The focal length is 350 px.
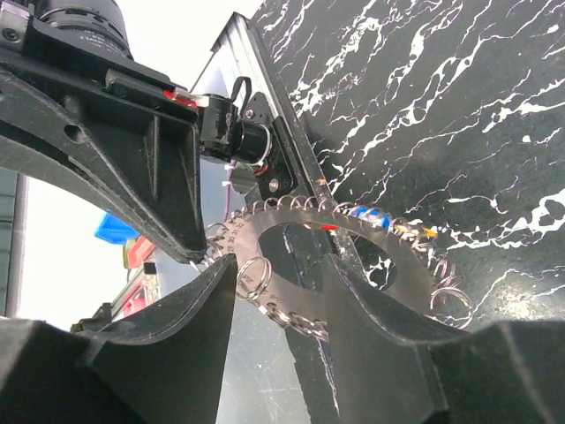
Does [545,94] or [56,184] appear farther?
[545,94]

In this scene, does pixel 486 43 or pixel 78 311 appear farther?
pixel 78 311

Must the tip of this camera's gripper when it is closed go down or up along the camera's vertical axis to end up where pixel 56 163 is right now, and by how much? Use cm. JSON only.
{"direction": "up", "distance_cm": 4.5}

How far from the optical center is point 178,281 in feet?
2.419

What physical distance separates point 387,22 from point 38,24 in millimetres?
369

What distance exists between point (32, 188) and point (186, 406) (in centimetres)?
263.7

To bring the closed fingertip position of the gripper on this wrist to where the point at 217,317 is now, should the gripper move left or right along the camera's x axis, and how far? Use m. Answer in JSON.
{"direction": "left", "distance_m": 0.018}

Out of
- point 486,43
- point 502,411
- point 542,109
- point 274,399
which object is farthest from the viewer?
point 274,399

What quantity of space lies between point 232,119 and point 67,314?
5.677ft

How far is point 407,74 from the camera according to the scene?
0.375 m

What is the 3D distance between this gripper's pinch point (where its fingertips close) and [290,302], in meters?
0.027

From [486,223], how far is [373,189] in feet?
0.409

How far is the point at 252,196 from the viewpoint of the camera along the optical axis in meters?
0.565

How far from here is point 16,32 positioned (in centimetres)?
14.6

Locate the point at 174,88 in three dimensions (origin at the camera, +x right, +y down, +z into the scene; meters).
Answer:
(-0.062, -0.072, 0.197)

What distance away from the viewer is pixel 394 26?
1.298ft

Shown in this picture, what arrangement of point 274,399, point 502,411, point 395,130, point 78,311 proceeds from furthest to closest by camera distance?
1. point 78,311
2. point 274,399
3. point 395,130
4. point 502,411

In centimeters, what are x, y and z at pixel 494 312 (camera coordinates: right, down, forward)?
(17.8, 8.1, 28.8)

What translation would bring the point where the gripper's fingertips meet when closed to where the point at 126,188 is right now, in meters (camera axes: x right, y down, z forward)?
(-0.072, -0.032, 0.012)

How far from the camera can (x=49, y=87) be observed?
155 millimetres

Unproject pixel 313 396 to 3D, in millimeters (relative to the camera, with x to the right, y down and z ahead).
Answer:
(38, 221, 422)

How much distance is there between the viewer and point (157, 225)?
164mm

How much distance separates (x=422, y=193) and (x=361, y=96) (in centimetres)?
14.8

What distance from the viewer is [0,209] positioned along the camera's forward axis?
2015mm

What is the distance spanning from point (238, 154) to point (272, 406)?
0.357 metres

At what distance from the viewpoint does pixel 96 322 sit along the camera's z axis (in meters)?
0.947

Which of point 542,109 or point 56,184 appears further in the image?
point 542,109
